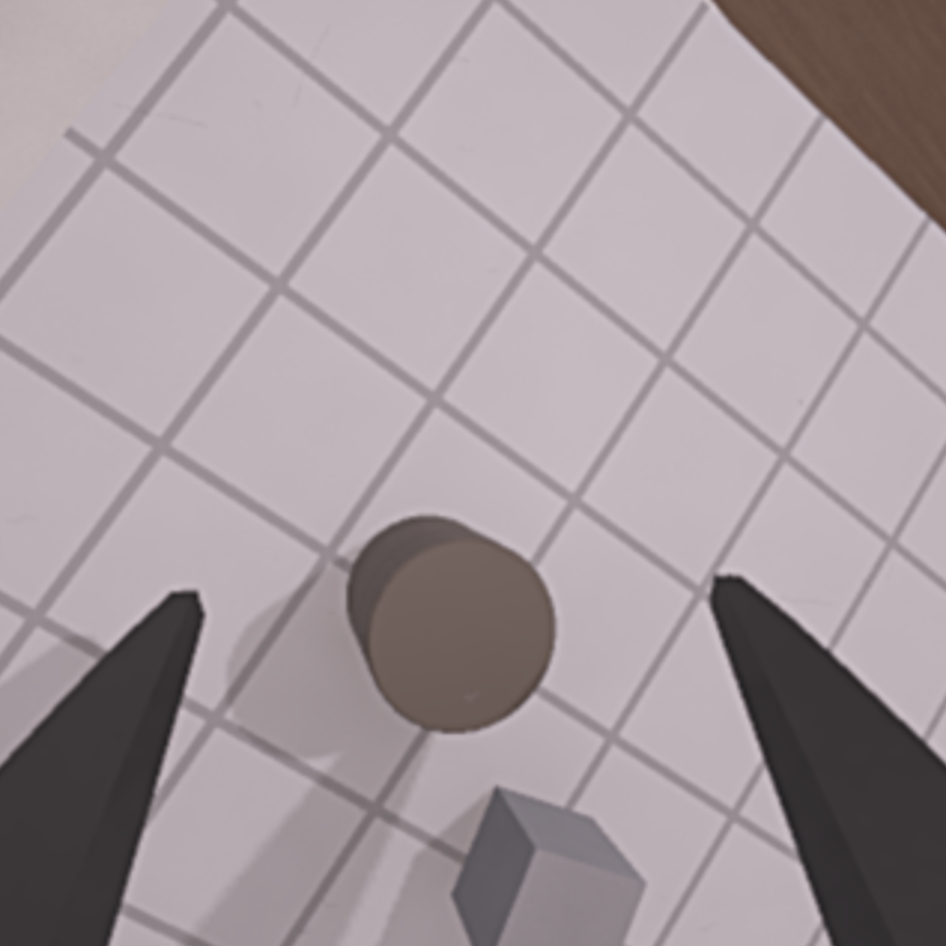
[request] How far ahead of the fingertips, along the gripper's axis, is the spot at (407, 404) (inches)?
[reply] 2.0 in from the fingertips.
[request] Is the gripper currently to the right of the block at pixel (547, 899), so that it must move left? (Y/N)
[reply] N
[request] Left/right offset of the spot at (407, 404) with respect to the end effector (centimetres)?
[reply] Approximately 1.0 cm left.
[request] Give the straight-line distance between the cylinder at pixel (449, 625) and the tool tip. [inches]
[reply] 0.3 in.
